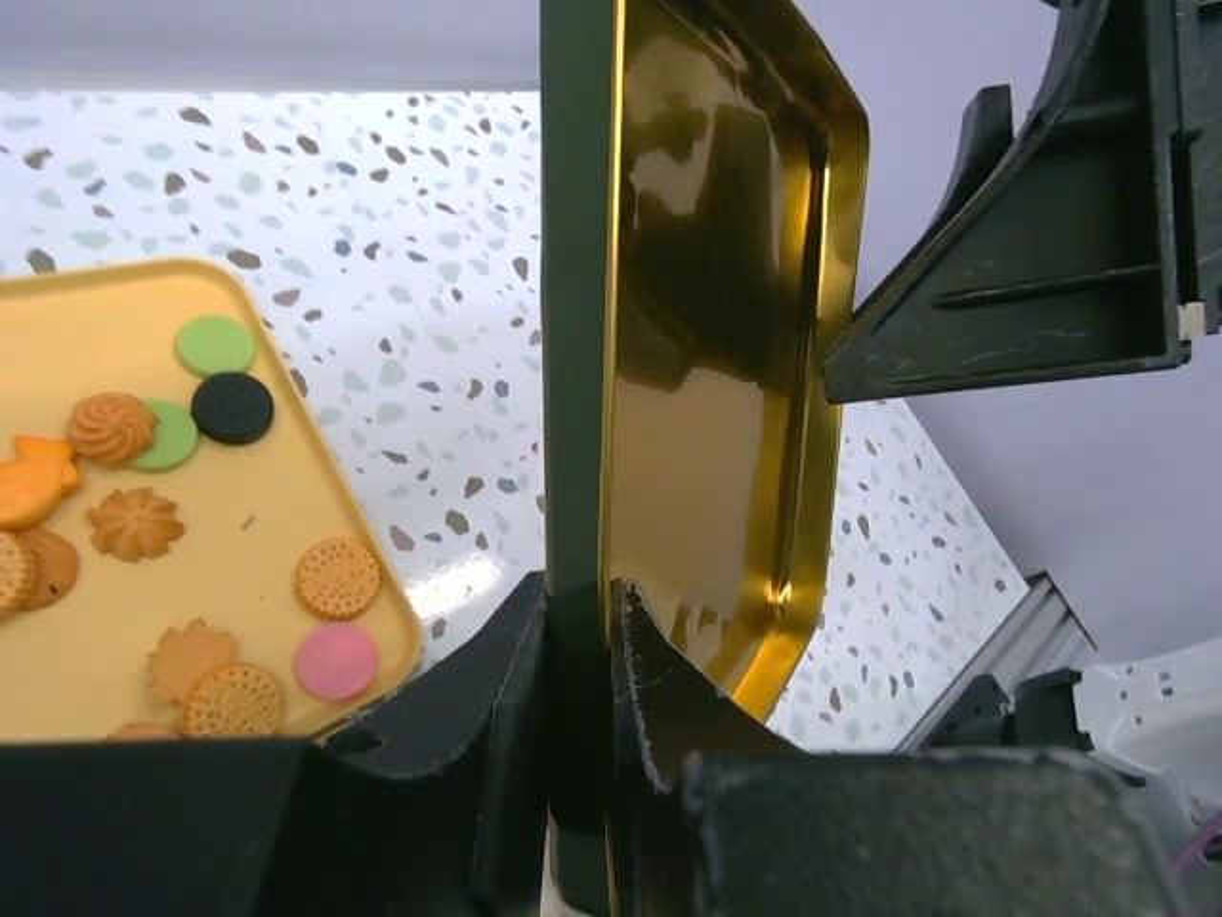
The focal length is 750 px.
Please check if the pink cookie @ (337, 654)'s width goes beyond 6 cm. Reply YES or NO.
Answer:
NO
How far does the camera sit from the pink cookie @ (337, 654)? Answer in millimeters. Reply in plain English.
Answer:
The z-distance from the camera to the pink cookie @ (337, 654) is 420 mm.
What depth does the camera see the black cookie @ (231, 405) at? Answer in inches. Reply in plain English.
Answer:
The range from the camera to the black cookie @ (231, 405) is 17.5 in.
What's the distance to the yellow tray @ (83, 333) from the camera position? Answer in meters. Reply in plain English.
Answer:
Seen from the camera, the yellow tray @ (83, 333) lies at a depth of 0.432 m.
